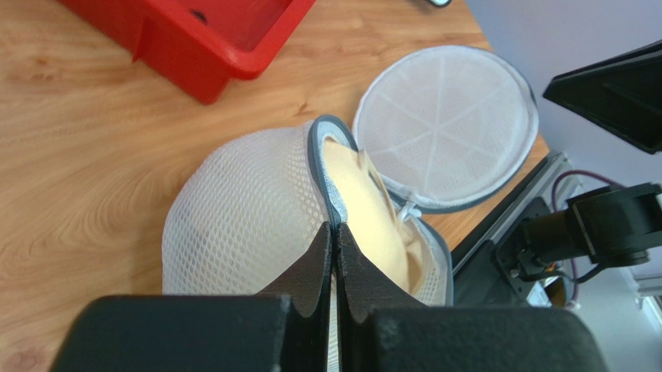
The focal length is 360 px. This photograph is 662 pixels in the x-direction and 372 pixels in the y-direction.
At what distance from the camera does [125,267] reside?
217 millimetres

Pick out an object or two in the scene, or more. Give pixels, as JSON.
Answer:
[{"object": "bra", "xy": [373, 226]}]

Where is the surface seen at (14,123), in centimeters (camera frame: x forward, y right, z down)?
(21.1, -18.5, -3.7)

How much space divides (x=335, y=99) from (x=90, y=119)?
220mm

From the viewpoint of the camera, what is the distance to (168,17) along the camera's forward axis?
20.4 cm

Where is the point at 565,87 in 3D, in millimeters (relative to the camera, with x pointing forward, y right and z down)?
(248, 165, -69)

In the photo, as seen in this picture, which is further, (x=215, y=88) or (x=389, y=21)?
(x=389, y=21)

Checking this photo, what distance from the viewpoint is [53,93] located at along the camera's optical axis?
228mm

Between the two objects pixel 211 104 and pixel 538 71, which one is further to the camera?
pixel 538 71

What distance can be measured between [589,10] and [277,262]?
28.11 inches

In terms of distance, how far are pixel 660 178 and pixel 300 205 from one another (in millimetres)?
758

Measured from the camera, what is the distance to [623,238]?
1.197ft

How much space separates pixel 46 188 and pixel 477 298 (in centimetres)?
39.4

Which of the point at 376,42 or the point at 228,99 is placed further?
the point at 376,42

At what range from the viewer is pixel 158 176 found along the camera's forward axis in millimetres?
247

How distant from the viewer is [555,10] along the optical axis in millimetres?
616

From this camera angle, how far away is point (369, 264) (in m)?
0.101

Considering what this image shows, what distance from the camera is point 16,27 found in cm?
22.9
